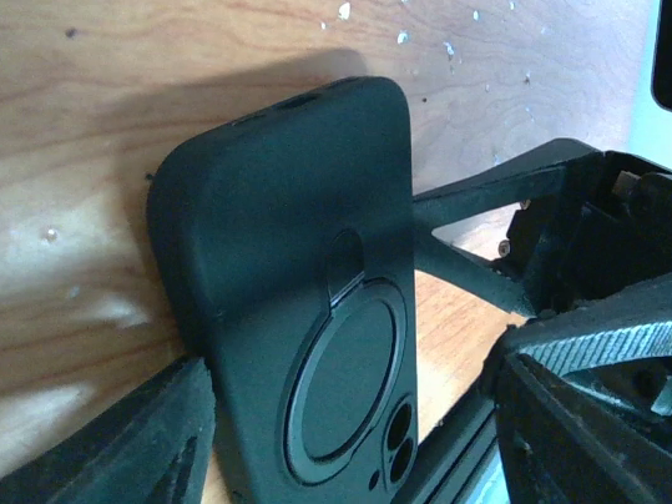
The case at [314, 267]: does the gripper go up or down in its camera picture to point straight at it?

Up.

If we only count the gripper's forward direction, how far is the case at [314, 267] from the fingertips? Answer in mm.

Around 20 millimeters.

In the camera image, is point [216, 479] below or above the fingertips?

Below.

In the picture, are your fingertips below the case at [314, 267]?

Yes.

